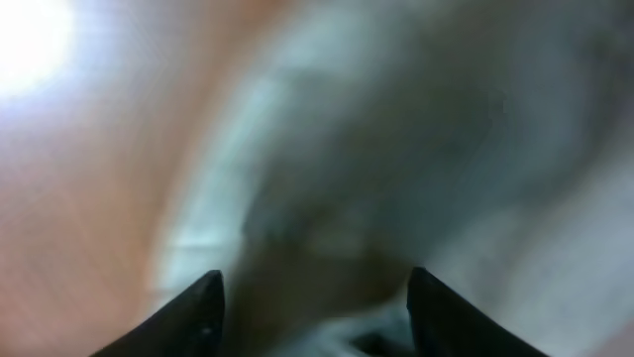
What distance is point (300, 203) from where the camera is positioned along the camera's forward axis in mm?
159

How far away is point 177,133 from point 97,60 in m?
0.037

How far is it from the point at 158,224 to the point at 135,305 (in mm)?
60

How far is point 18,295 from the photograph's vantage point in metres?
0.159

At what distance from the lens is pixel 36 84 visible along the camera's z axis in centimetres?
11.5

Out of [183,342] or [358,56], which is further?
[358,56]

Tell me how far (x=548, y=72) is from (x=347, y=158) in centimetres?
10.5

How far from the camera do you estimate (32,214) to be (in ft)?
0.458

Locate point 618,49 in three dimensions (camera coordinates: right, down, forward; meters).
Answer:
(0.146, -0.062, 0.153)

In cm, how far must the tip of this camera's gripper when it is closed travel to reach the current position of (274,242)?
7.3

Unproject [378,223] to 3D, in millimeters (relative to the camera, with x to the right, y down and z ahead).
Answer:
(35, 25, 172)

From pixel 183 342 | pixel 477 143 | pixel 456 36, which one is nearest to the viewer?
pixel 183 342

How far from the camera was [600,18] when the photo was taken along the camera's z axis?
145mm

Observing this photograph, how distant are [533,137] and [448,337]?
5.56 inches

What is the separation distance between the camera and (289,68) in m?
0.131

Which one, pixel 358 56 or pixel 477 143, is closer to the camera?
pixel 358 56

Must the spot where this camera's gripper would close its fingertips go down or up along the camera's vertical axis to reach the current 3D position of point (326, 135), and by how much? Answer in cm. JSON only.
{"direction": "up", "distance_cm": 5.4}

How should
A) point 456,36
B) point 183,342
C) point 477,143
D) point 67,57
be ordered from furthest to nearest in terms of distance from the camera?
1. point 477,143
2. point 456,36
3. point 67,57
4. point 183,342

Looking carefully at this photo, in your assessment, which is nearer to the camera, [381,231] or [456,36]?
[456,36]

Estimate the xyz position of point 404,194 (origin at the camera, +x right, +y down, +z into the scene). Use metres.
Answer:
(0.047, 0.009, 0.168)

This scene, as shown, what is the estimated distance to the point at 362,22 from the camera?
12.7 centimetres

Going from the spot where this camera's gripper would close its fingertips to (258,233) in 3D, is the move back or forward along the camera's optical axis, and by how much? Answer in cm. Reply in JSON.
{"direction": "forward", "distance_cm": 6.7}

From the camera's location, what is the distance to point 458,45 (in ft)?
0.454

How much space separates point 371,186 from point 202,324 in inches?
4.19

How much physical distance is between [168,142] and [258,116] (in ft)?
0.130

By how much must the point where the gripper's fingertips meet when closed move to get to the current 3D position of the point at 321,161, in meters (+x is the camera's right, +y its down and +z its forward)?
(0.004, -0.042, 0.057)

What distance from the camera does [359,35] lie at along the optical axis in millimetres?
129
